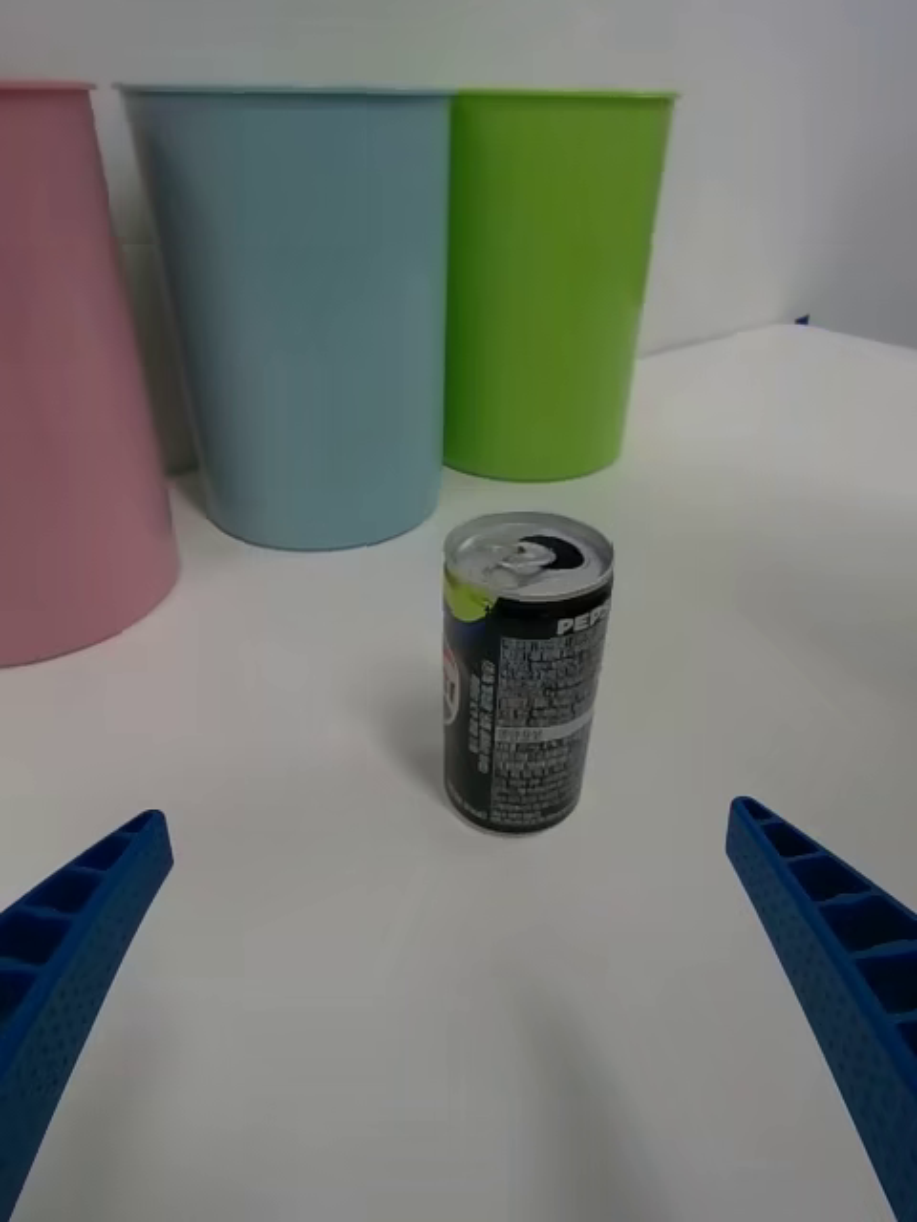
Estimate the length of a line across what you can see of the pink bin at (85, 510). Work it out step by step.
True size ≈ 23.1 cm
Edge pixels: (88, 86), (88, 644)
Size in the image = 644 - 86 = 558 px
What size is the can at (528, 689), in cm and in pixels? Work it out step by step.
True size ≈ 11.0 cm
Edge pixels: (528, 514), (528, 831)
Size in the image = 831 - 514 = 317 px
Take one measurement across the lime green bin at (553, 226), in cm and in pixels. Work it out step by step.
True size ≈ 21.7 cm
Edge pixels: (554, 478), (563, 95)
Size in the image = sqrt((563 - 554)^2 + (478 - 95)^2) = 383 px
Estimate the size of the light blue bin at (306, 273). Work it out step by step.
True size ≈ 21.9 cm
Edge pixels: (286, 90), (286, 547)
Size in the image = 547 - 90 = 457 px
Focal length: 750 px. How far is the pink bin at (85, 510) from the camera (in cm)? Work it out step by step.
Depth = focal length * true size / size in the image = 750 * 23.1 / 558 = 31.0 cm
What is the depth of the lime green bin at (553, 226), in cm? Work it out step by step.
Depth = focal length * true size / size in the image = 750 * 21.7 / 383 = 42.5 cm
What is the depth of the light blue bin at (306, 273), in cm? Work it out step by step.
Depth = focal length * true size / size in the image = 750 * 21.9 / 457 = 35.9 cm
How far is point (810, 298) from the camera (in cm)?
89.3
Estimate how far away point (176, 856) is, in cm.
25.7
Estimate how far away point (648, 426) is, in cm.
60.5
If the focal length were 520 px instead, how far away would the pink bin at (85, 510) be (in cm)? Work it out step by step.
Depth = focal length * true size / size in the image = 520 * 23.1 / 558 = 21.5 cm
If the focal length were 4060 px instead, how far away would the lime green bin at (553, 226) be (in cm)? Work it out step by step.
Depth = focal length * true size / size in the image = 4060 * 21.7 / 383 = 230.0 cm
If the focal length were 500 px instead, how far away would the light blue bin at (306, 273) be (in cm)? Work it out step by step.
Depth = focal length * true size / size in the image = 500 * 21.9 / 457 = 24.0 cm
